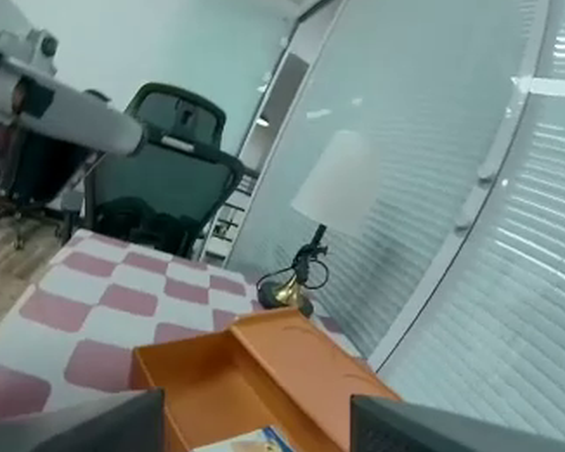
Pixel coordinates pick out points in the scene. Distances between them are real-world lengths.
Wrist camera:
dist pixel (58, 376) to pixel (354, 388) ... 13.2 in
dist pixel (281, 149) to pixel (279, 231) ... 18.7 in
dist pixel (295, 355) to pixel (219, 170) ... 27.4 in
